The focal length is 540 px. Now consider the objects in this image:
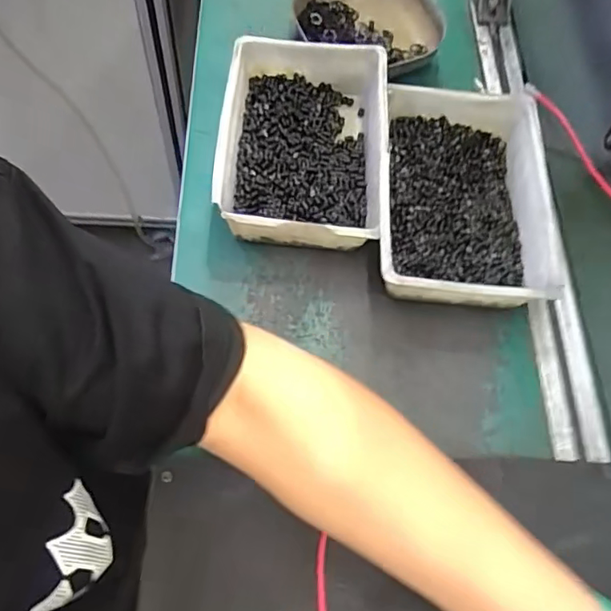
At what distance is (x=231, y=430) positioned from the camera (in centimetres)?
29.4

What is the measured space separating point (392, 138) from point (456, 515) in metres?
0.341

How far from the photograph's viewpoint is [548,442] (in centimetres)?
41.3

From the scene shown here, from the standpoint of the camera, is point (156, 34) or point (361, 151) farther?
point (156, 34)

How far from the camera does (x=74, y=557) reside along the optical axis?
0.803 feet

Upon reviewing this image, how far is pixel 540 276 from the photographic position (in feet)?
1.402

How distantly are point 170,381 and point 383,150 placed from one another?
29.5 cm

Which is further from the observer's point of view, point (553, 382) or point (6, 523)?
point (553, 382)

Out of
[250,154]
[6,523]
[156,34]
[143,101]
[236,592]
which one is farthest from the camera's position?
[143,101]

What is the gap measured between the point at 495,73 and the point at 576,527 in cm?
45.2

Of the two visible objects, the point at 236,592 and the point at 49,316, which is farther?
the point at 236,592

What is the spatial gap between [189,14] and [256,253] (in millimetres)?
514

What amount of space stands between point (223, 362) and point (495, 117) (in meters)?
0.372

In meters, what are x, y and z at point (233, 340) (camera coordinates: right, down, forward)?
(-0.038, 0.019, 0.288)

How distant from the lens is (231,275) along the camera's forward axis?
0.459 meters

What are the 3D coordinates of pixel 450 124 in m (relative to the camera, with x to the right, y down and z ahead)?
(0.135, -0.169, 0.511)

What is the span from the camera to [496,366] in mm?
439

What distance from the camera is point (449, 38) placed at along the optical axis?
2.141 feet

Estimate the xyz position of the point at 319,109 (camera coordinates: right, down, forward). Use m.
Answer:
(0.013, -0.189, 0.527)

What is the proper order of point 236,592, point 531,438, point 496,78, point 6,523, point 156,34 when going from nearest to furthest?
point 6,523 → point 236,592 → point 531,438 → point 496,78 → point 156,34

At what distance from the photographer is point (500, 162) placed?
1.672 ft

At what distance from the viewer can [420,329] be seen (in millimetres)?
450

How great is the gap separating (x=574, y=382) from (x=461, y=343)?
0.091 metres
